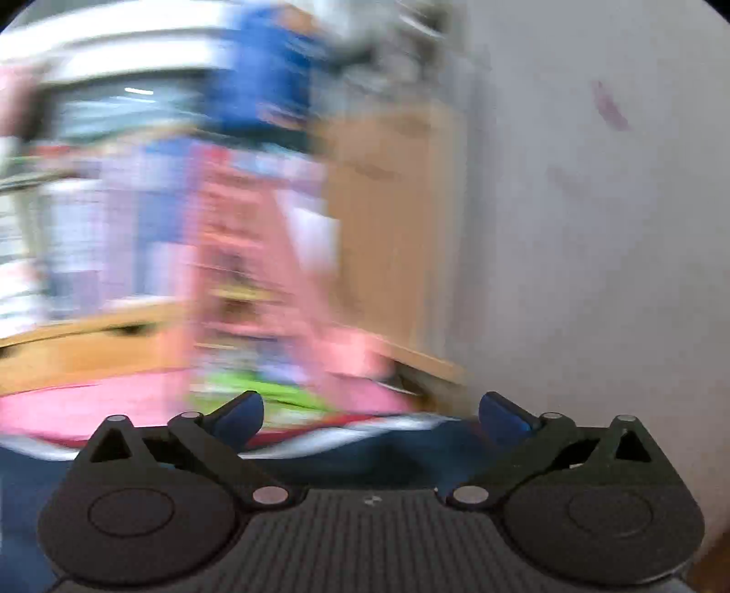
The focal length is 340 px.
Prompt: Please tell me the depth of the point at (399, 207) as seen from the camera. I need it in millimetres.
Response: 346

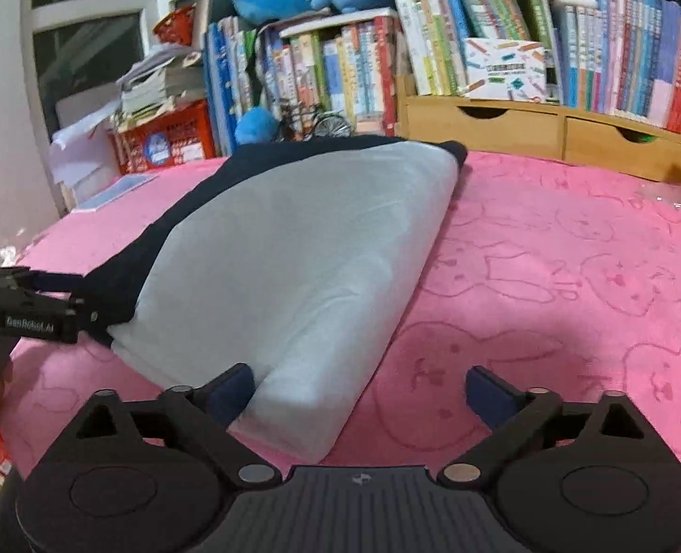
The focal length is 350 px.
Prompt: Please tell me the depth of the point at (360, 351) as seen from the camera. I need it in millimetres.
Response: 148

